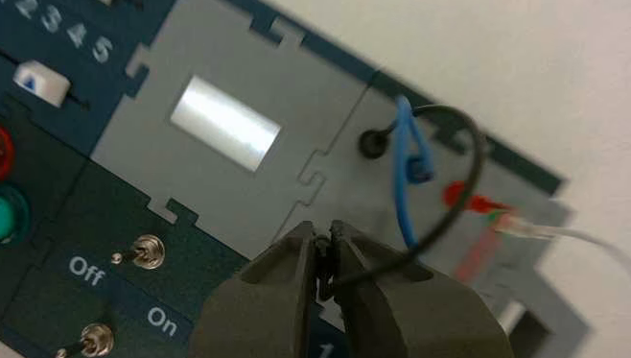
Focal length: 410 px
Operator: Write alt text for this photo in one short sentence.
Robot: A gripper holds a dark cable over a panel with toggle switches and coloured wires.
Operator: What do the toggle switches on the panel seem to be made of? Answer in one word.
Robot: Metal
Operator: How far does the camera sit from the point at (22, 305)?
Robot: 0.202 meters
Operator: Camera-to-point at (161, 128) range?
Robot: 0.191 meters
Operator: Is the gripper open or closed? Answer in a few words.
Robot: Closed, or nearly so
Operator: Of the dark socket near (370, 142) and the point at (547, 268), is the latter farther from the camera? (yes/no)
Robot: yes
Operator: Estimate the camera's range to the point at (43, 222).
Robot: 0.197 meters
